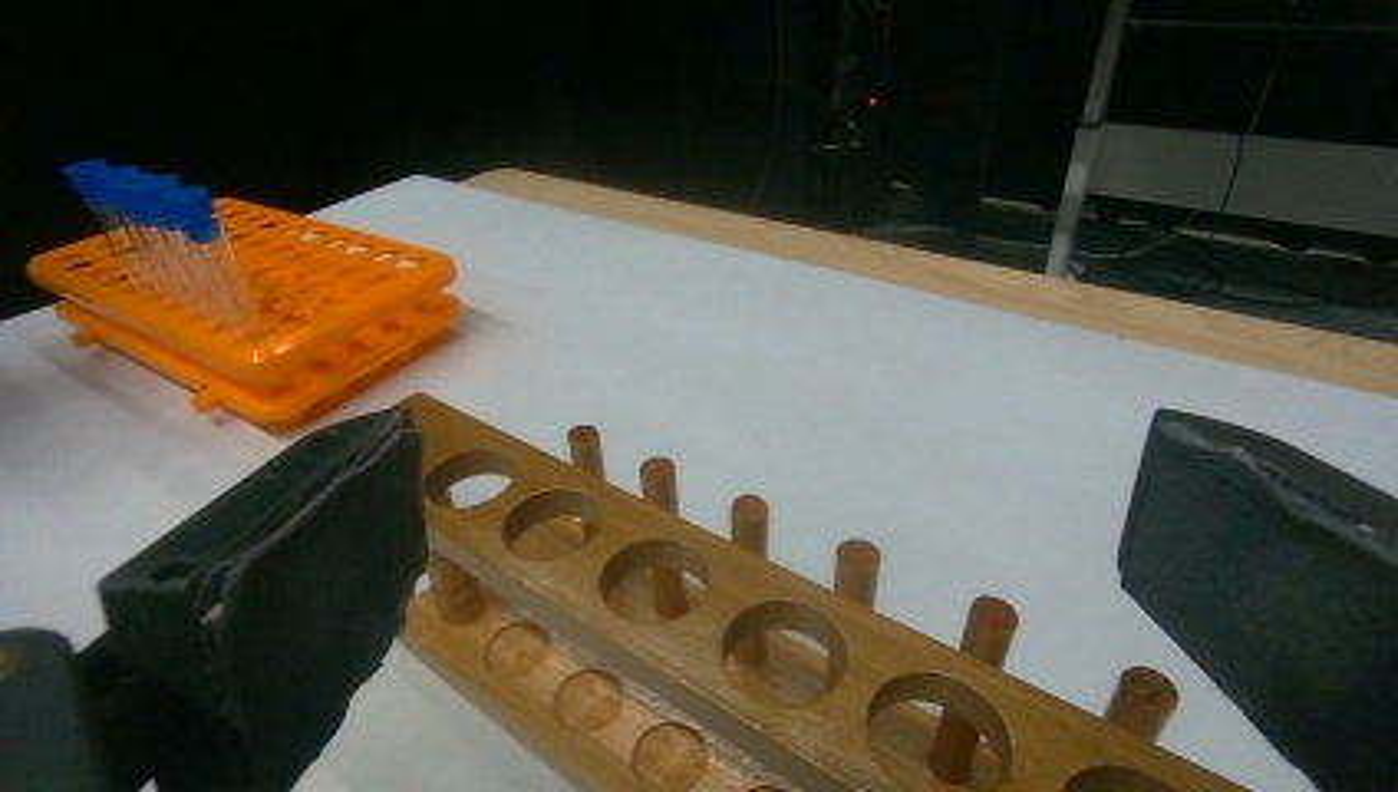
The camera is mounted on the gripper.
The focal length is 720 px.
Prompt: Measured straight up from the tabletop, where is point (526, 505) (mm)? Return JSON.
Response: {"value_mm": 83}

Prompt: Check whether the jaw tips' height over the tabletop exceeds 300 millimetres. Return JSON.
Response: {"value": false}

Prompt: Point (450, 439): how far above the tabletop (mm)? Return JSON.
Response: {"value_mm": 84}

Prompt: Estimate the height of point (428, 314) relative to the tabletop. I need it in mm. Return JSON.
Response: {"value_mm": 22}

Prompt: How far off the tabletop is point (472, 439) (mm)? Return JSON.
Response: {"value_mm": 84}

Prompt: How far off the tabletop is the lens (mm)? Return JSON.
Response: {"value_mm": 198}

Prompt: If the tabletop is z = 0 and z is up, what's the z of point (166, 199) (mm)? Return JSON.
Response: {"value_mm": 112}

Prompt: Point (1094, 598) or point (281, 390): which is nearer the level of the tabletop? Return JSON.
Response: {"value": "point (1094, 598)"}

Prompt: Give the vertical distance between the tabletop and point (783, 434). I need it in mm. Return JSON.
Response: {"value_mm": 0}

